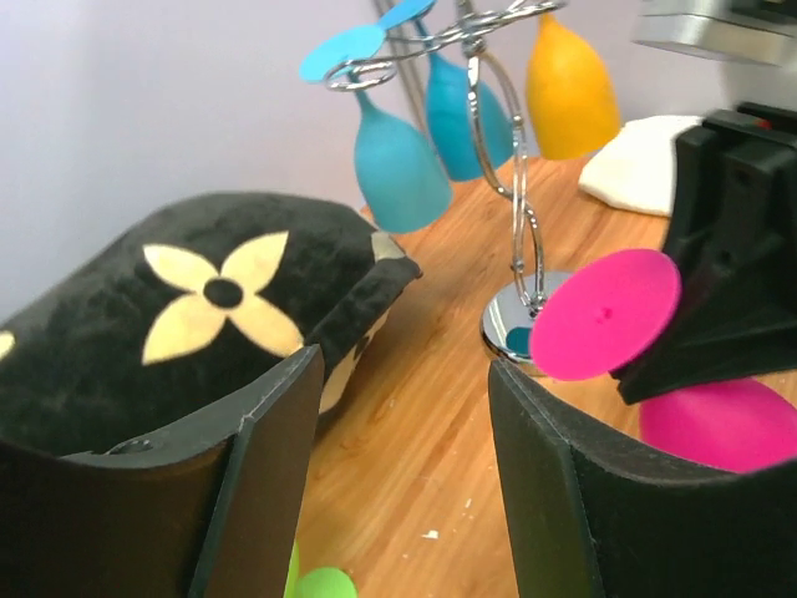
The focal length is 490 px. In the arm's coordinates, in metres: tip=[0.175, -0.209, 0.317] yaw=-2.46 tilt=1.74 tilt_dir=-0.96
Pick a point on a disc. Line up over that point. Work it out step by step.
Disc: pixel (604, 317)
Spot straight below the gripper: below the image
Gap right in the image ≈ 0.073 m
Gap up in the image ≈ 0.066 m
Image right, in the arm's axes = (cos(yaw), sin(yaw)) = (cos(-2.46), sin(-2.46)) = (-0.777, -0.630)
Image up, in the arm's axes = (-sin(yaw), cos(yaw)) = (0.630, -0.777)
Move = gap right * image right + gap up * image up = 0.073 * (-0.777, -0.630) + 0.066 * (0.630, -0.777) = (-0.015, -0.097) m
Target = tip + move = (0.175, -0.209) + (-0.015, -0.097) = (0.160, -0.306) m
Distance to move = sqrt((-0.015)^2 + (-0.097)^2) = 0.098 m
Lined up before moving (within 0.02 m)? 0.098 >= 0.02, so no
